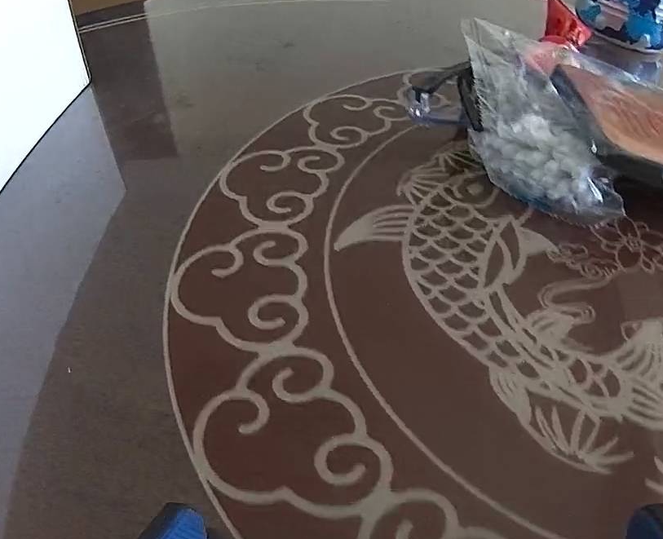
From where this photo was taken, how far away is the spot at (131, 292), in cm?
18.5 cm

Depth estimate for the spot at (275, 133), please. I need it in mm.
251 mm

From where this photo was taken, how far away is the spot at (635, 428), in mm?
133 mm

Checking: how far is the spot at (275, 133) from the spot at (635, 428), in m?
0.210 m

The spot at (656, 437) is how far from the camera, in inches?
5.1 in

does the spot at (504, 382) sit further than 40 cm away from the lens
no

